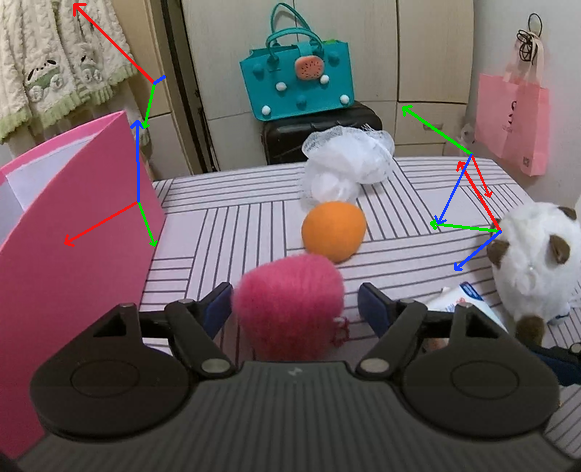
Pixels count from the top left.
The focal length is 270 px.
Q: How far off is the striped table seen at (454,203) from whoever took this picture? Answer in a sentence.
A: The striped table seen at (454,203) is at a depth of 8.8 inches.
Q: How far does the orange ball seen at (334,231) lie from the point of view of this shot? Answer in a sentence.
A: From the viewpoint of this photo, the orange ball seen at (334,231) is 6.6 inches away.
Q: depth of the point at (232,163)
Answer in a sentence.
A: The camera is separated from the point at (232,163) by 39.6 inches.
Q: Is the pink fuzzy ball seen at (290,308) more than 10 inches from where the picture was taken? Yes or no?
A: No.
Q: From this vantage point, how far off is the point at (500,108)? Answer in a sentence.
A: From the viewpoint of this photo, the point at (500,108) is 24.0 inches away.
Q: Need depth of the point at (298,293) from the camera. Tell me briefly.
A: The point at (298,293) sits 5.0 inches from the camera.
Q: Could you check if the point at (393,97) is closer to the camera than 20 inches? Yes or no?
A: No.
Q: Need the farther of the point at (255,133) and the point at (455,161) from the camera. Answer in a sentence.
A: Of the point at (255,133) and the point at (455,161), the one with the larger depth is the point at (255,133).
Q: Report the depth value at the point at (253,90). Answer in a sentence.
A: From the look of it, the point at (253,90) is 26.4 inches from the camera.
